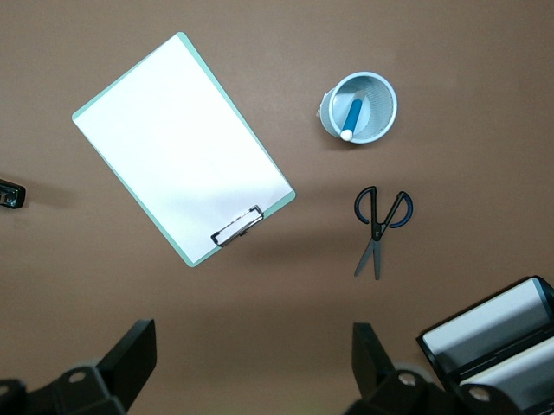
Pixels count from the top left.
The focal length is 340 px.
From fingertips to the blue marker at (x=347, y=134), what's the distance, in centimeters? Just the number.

31.6

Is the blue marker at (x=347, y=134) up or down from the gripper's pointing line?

up

